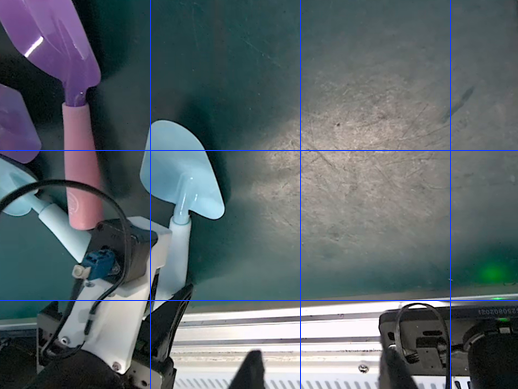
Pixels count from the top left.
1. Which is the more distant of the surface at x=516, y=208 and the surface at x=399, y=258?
The surface at x=399, y=258.
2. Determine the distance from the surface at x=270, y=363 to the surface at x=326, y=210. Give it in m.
Approximately 0.208 m.
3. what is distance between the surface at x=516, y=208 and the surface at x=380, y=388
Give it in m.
Approximately 0.194 m.
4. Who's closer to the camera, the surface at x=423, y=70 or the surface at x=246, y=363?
The surface at x=246, y=363.
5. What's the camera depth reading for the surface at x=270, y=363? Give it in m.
Approximately 0.407 m.
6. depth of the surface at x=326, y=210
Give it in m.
Approximately 0.278 m.
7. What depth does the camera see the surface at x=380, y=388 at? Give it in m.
Approximately 0.093 m.
